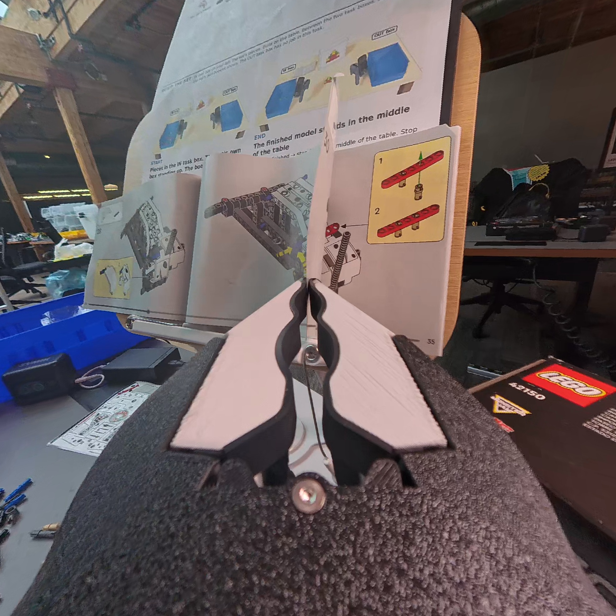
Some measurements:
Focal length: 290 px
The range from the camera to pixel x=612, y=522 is 0.1 m.
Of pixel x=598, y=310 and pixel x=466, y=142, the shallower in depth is pixel x=466, y=142.
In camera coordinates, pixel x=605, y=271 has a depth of 2.4 m.
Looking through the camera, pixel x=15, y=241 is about 4.8 m away.
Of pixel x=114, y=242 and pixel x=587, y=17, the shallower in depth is pixel x=114, y=242.
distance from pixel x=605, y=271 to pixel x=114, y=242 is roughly 3.5 m
